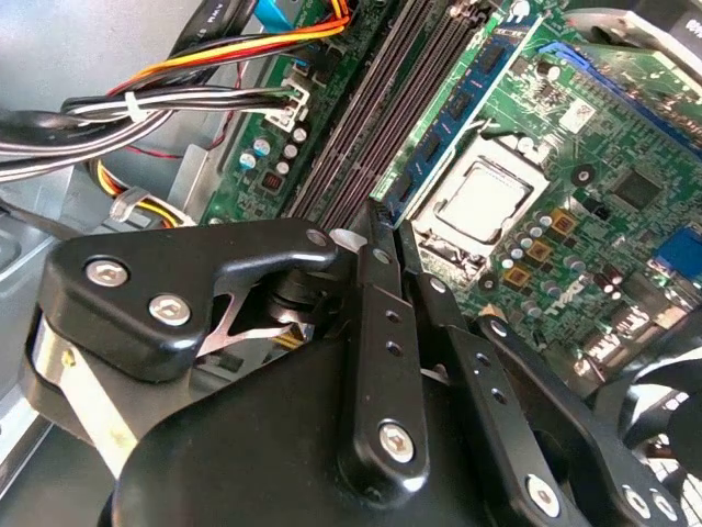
camera depth of the spot at [645, 52]: 12.7 centimeters
depth reading for the spot at [108, 258]: 7.7 centimeters
the spot at [185, 264] depth from viewpoint: 8.5 centimeters
more distant of the spot at [441, 472] / the spot at [430, 89]: the spot at [430, 89]
estimated 3D distance, the spot at [441, 472] to the spot at [237, 416]: 3.5 centimeters
the spot at [237, 416] camera distance: 6.6 centimeters
